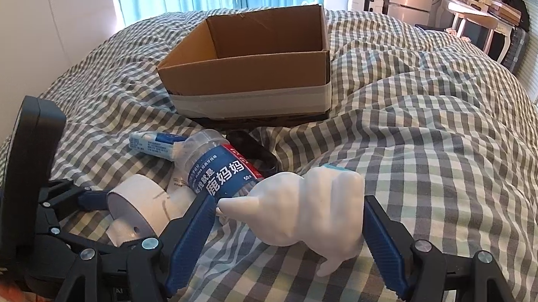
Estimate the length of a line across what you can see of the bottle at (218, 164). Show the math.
Real size ≈ 5.6 cm
Endpoints: (193, 190), (235, 148)
Size in pixels = √((235 - 193)² + (190 - 148)²) = 59 px
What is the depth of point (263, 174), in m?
0.24
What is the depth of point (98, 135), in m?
0.23
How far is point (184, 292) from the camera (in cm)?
12.4
